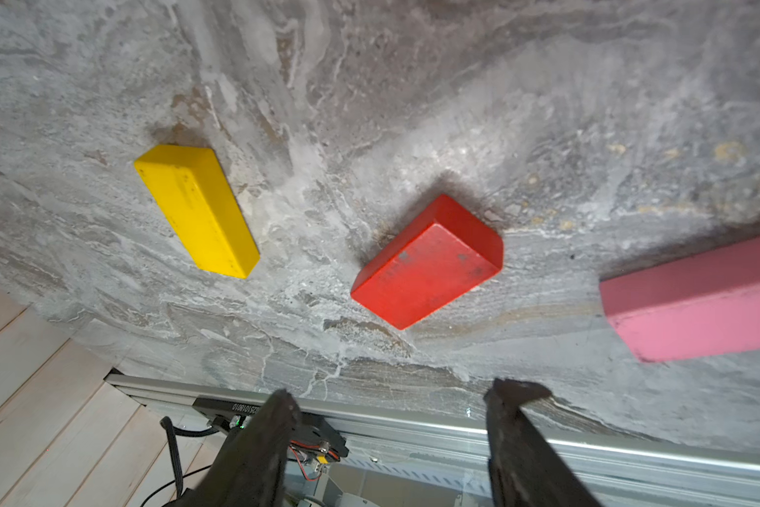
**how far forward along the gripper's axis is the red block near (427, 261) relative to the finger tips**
3.5 centimeters.

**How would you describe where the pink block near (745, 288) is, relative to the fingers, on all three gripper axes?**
Right by 9.4 centimeters / up by 3.4 centimeters / forward by 0.9 centimeters.

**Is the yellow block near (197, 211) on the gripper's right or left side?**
Left.

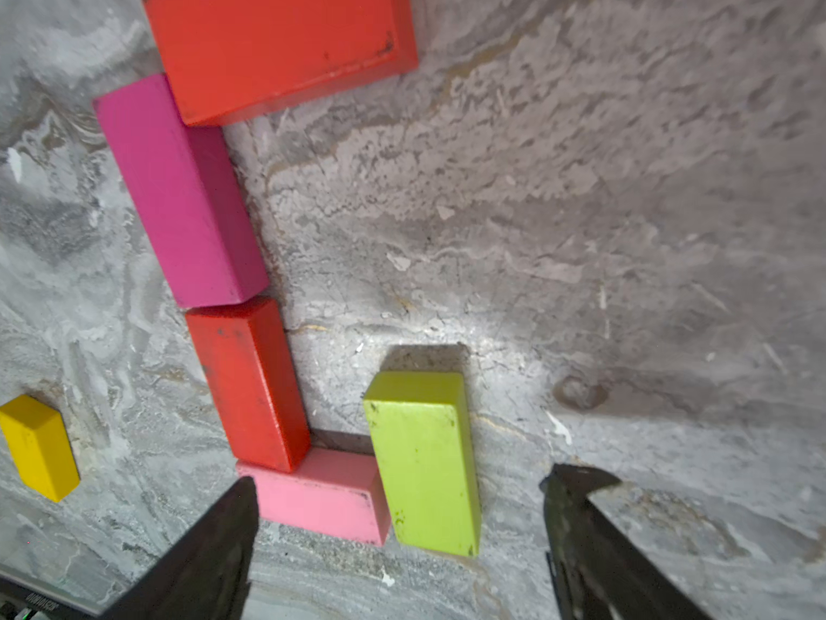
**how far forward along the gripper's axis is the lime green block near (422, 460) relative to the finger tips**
1.6 centimeters.

